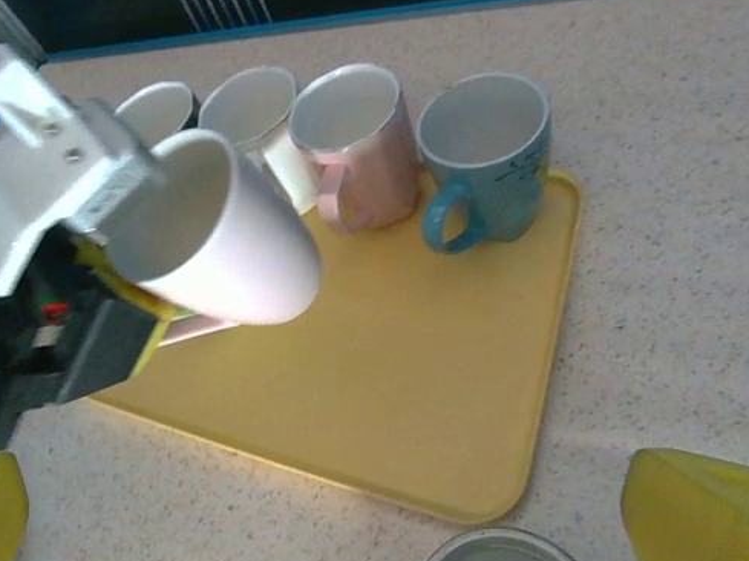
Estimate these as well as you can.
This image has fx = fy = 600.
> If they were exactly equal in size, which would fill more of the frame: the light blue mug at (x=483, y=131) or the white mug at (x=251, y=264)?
The white mug.
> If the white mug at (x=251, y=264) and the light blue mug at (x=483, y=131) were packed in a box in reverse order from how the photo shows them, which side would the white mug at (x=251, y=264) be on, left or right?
Right.
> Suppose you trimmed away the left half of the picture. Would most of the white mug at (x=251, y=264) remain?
No.
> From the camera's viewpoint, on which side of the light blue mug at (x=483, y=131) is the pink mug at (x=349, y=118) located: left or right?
Left.
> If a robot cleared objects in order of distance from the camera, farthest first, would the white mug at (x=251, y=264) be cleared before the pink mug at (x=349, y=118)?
No.
